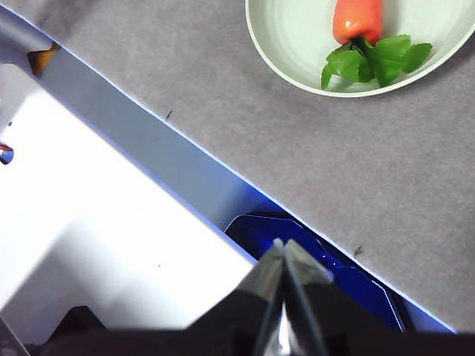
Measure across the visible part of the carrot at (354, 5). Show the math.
True size ≈ 3.6 cm
Edges: (335, 5), (382, 6)
Size in pixels = √((382 − 335)² + (6 − 5)²) = 47 px
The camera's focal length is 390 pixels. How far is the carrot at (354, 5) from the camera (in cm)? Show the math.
Depth = focal length × true size / size in pixels = 390 × 3.6 / 47 = 29.9 cm
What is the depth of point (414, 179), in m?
0.30
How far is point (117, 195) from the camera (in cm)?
39.0
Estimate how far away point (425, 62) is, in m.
0.30
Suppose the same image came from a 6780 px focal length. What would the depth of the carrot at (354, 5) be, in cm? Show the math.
Depth = focal length × true size / size in pixels = 6780 × 3.6 / 47 = 519.3 cm
